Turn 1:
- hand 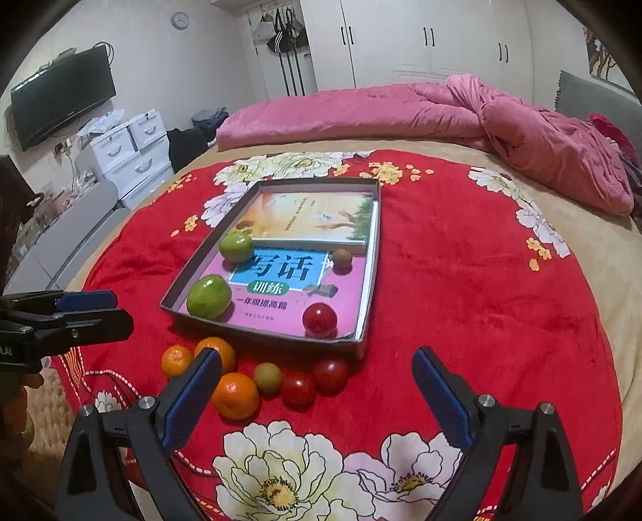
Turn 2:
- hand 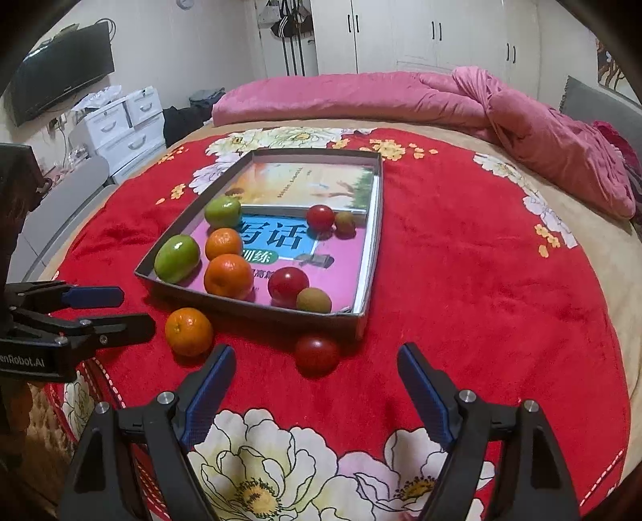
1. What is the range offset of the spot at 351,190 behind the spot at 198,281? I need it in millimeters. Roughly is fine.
The spot at 351,190 is farther by 75 mm.
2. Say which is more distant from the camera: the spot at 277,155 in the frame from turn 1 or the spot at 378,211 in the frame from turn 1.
My answer is the spot at 277,155 in the frame from turn 1.
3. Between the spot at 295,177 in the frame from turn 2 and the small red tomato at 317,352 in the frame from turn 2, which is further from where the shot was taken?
The spot at 295,177 in the frame from turn 2, I'd say.
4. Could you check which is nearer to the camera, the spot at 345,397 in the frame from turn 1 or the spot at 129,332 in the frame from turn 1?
the spot at 129,332 in the frame from turn 1
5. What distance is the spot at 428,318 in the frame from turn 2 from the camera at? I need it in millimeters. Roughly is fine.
Estimated at 180 mm.
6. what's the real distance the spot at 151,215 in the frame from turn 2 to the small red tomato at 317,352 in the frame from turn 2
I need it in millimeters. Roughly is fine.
348 mm or so.
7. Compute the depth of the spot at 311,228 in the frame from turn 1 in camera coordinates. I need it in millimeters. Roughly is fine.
Maybe 331 mm.
